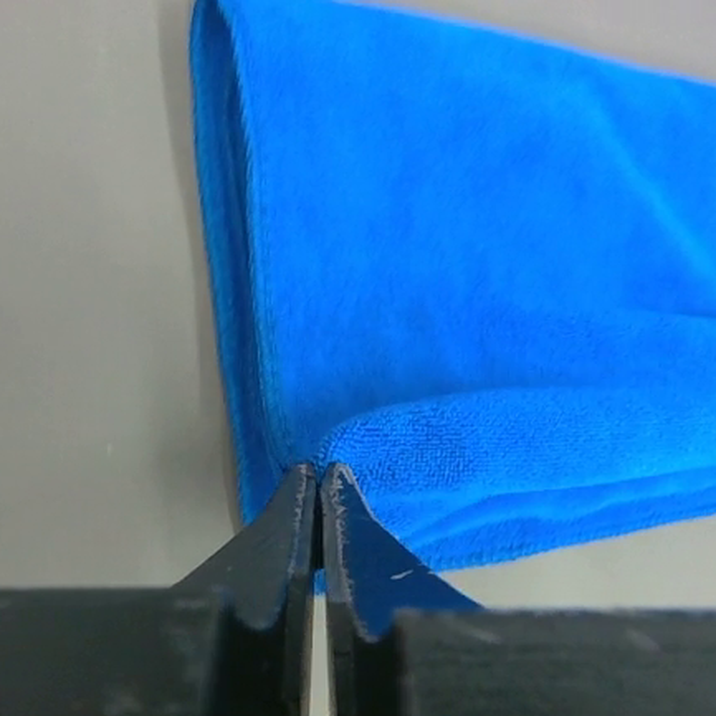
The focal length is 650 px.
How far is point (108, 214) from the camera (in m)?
0.175
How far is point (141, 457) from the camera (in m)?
0.176
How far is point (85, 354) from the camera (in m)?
0.171
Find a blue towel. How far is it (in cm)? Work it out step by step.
Pixel: (525, 273)
Opposite edges: (512, 35), (512, 558)
Size in pixels = 558 - 35 = 523 px
Actual size ≈ 17.9 cm
Depth = focal length · actual size / size in pixels = 650 · 17.9 / 523 = 22.2 cm
